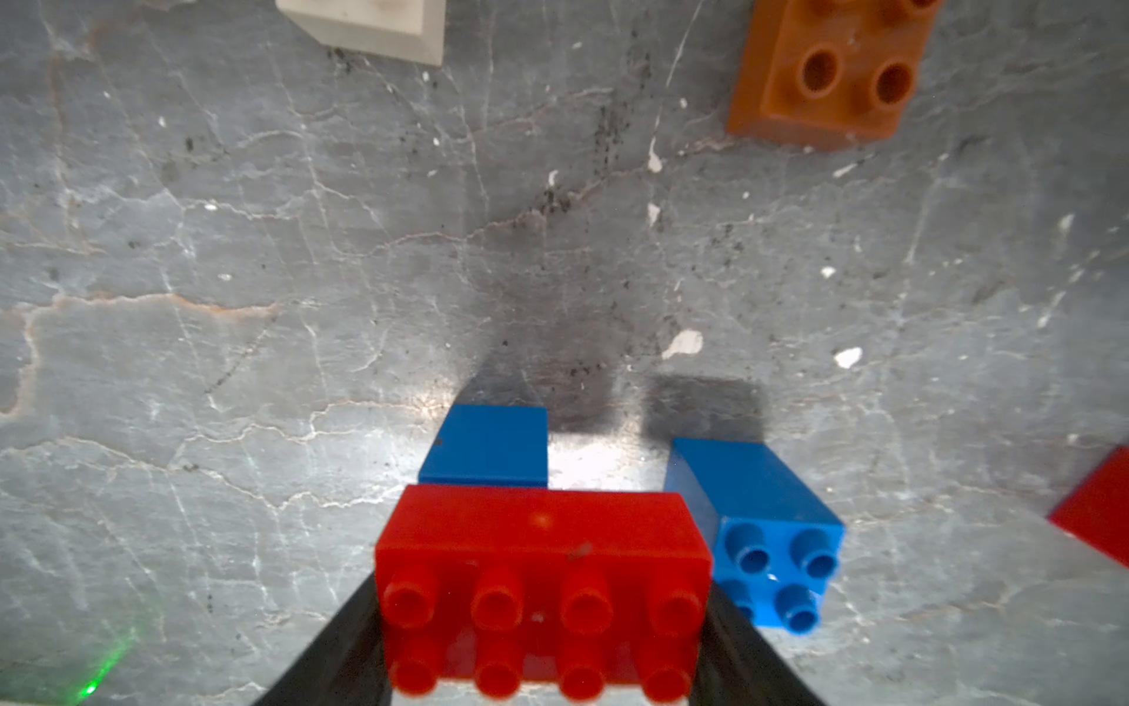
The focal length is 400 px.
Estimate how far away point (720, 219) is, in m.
0.113
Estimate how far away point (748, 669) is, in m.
0.066
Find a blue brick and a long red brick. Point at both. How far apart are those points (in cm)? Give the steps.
Blue brick: pixel (488, 446), depth ≈ 10.9 cm
Long red brick: pixel (544, 550), depth ≈ 7.5 cm
Gap across the image ≈ 1.9 cm
Depth gap = 10.9 - 7.5 = 3.4 cm
Total distance = √(gap across the image² + depth gap²) = √(1.9² + 3.4²) = 3.9 cm
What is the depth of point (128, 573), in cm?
15.2
